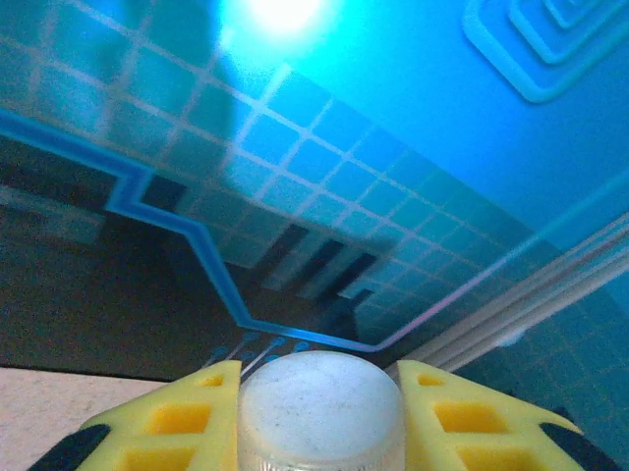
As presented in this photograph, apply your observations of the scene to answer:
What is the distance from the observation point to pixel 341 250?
363 mm

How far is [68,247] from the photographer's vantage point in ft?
0.963

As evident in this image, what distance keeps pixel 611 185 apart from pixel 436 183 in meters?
0.186

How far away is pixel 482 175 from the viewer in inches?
12.80

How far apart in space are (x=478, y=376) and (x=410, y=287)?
0.599 feet

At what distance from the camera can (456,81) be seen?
257 mm

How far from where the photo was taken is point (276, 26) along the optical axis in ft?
0.695

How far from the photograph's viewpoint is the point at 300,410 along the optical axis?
75 millimetres

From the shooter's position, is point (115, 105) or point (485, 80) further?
point (485, 80)

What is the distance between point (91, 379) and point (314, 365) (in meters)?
0.439

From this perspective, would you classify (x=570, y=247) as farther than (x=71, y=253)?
Yes

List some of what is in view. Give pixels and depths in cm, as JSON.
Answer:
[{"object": "white-capped bottle", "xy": [319, 417], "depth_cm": 7.3}]

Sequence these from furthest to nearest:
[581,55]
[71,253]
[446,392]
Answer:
[71,253]
[581,55]
[446,392]

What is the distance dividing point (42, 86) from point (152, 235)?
0.125m

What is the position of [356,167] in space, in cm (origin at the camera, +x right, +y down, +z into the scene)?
(3.1, -5.5, 29.4)

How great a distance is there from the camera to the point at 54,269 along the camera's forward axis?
1.004 ft

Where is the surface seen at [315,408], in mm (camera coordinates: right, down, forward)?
(0, 33, 75)

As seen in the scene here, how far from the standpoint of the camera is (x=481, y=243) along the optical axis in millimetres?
395
